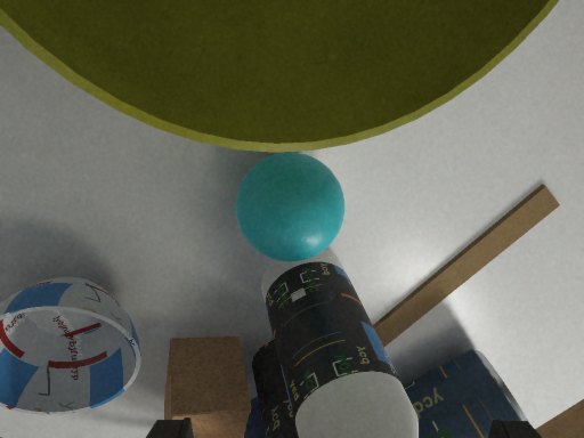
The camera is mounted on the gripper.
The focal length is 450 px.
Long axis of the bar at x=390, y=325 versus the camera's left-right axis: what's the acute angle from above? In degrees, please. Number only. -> 45
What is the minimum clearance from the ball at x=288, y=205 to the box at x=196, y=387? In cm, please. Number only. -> 9.3
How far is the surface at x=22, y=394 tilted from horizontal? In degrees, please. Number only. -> 79
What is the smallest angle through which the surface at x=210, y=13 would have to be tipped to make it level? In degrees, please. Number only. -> 47
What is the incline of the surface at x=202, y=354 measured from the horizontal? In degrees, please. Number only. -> 90
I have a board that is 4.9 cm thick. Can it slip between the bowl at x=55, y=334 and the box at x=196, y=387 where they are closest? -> No.
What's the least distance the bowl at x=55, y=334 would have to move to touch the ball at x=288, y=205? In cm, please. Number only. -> 7.3
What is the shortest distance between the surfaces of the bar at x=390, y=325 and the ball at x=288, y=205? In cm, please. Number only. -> 11.5
